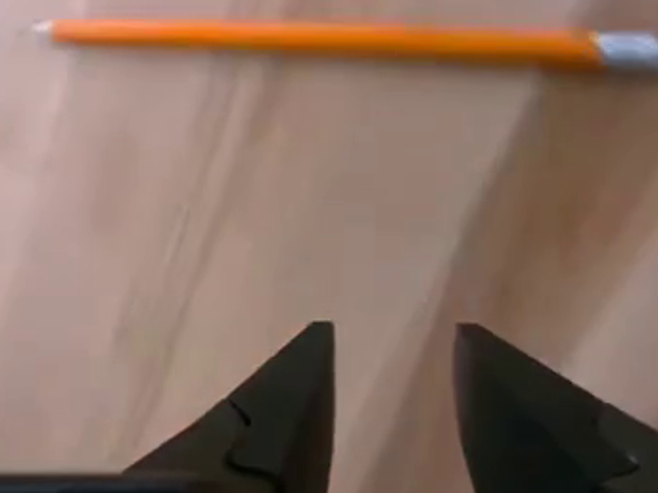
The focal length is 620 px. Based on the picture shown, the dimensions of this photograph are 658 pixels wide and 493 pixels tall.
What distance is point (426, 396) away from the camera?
0.647ft

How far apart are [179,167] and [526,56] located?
0.114 meters

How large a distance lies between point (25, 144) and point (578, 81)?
18.7 cm

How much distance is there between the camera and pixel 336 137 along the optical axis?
18.6cm

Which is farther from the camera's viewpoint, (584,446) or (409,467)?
(409,467)

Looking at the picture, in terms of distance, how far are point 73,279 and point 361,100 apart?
0.131 metres

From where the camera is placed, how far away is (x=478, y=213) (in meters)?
0.177

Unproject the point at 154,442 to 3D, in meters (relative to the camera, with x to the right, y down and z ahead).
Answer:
(-0.068, 0.076, 0.242)

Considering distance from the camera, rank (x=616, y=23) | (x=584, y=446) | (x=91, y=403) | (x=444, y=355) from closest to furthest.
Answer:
(x=584, y=446)
(x=616, y=23)
(x=444, y=355)
(x=91, y=403)

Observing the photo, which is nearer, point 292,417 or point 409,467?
point 292,417

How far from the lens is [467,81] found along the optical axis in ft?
0.554

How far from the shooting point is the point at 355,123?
0.600 feet

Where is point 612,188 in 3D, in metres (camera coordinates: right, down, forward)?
(0.076, -0.015, 0.163)

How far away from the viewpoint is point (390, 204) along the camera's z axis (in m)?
0.185

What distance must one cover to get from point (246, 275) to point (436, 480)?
0.093m

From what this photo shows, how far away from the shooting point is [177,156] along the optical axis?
0.207 m

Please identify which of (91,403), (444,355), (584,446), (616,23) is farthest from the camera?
(91,403)

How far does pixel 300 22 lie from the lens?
0.181m

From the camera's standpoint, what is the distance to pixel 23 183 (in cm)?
23.2

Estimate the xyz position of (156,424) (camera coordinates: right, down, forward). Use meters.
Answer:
(-0.066, 0.068, 0.240)

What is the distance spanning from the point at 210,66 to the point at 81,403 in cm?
14.6

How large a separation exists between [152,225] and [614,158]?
148 mm

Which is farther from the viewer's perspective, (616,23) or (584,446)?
(616,23)
